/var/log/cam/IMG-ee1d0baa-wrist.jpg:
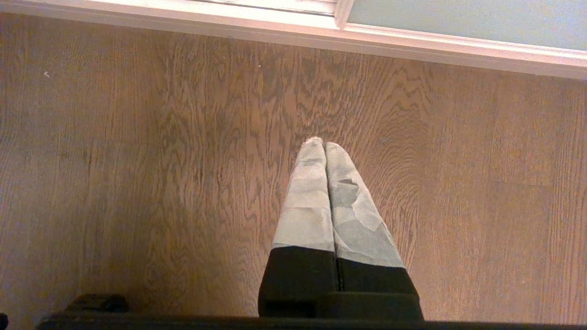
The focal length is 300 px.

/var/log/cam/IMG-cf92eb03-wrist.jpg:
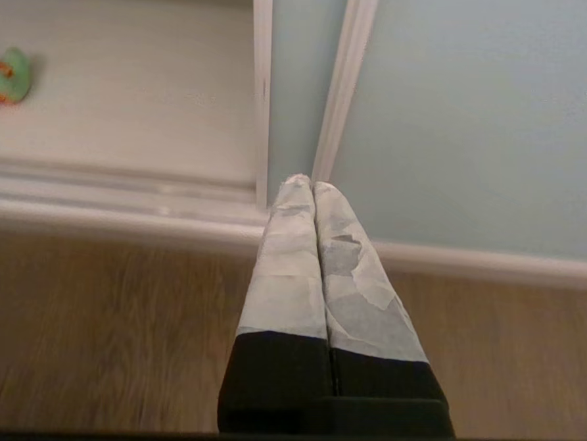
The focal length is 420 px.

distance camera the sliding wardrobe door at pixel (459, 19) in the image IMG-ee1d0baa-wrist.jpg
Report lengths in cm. about 44.4cm
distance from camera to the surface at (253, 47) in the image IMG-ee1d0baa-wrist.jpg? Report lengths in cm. about 58.8cm
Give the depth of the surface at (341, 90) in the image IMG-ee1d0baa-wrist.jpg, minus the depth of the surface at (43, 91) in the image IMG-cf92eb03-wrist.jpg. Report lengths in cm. -19.3cm
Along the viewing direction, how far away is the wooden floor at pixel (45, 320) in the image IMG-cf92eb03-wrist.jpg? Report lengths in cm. about 69.2cm
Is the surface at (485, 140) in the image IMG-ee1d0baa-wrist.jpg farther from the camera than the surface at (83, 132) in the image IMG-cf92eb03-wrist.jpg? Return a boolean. false
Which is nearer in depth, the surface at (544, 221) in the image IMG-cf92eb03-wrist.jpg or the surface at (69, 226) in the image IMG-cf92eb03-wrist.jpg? the surface at (544, 221) in the image IMG-cf92eb03-wrist.jpg
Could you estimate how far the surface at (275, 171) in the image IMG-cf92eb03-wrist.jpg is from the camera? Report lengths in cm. about 61.3cm
